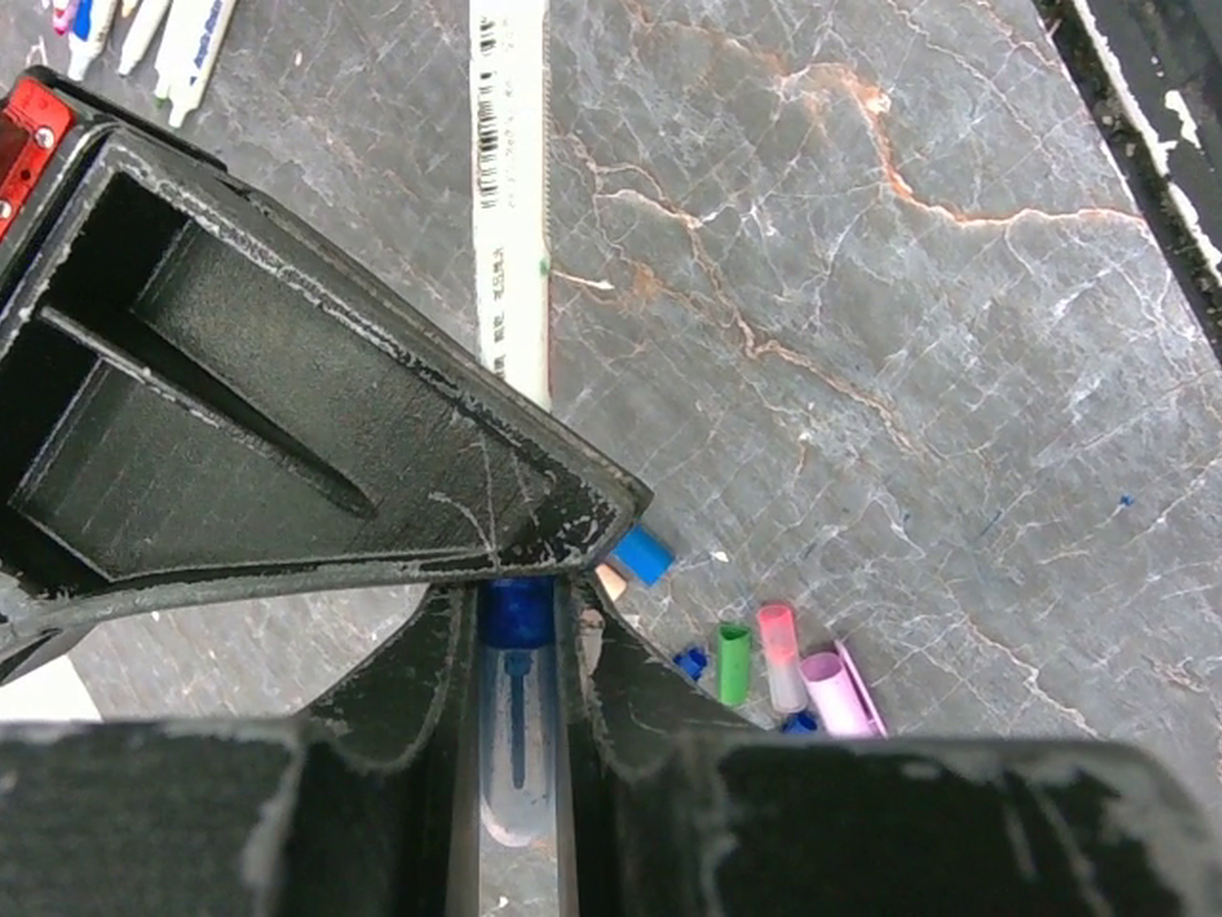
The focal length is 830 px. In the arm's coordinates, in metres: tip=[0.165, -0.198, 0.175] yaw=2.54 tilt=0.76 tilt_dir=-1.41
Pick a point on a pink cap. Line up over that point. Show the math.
Pink cap: pixel (774, 619)
Where the gripper would land: (794, 371)
Offset right in the image ≈ 0.005 m, ignoring height (the point only appears left of the landing spot because of the viewpoint)
Offset up in the image ≈ -0.090 m
Image right, in the arm's axes = (cos(yaw), sin(yaw)) = (cos(2.54), sin(2.54)) = (-0.824, 0.566)
Image up, in the arm's axes = (-sin(yaw), cos(yaw)) = (-0.566, -0.824)
Move = offset right × image right + offset up × image up = 0.005 × (-0.824, 0.566) + (-0.090) × (-0.566, -0.824) = (0.047, 0.077) m
Goal = tip + move = (0.165, -0.198) + (0.047, 0.077) = (0.212, -0.121) m
Distance to move = √(0.047² + 0.077²) = 0.090 m
Lined up to begin with (within 0.02 m)? 0.090 ≥ 0.02, so no
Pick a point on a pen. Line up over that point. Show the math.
Pen: pixel (88, 48)
Where the gripper would land: (794, 371)
Offset right in the image ≈ -0.359 m
Offset up in the image ≈ 0.120 m
Image right, in the arm's axes = (cos(yaw), sin(yaw)) = (cos(2.54), sin(2.54)) = (-0.824, 0.566)
Image up, in the arm's axes = (-sin(yaw), cos(yaw)) = (-0.566, -0.824)
Move = offset right × image right + offset up × image up = -0.359 × (-0.824, 0.566) + 0.120 × (-0.566, -0.824) = (0.228, -0.302) m
Goal = tip + move = (0.165, -0.198) + (0.228, -0.302) = (0.393, -0.500) m
Distance to move = √(0.228² + (-0.302)²) = 0.378 m
Lined up to begin with (within 0.02 m)? 0.378 ≥ 0.02, so no
